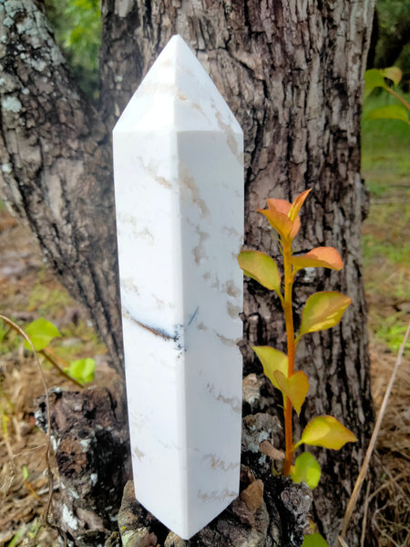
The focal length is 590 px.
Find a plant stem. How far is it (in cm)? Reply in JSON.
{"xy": [290, 352], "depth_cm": 28.8}
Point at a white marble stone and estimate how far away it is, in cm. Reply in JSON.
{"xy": [182, 287], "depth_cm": 24.3}
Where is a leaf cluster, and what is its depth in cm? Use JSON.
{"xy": [312, 322], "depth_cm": 28.4}
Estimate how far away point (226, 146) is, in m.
0.248
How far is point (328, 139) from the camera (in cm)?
36.1
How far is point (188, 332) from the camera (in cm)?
25.0
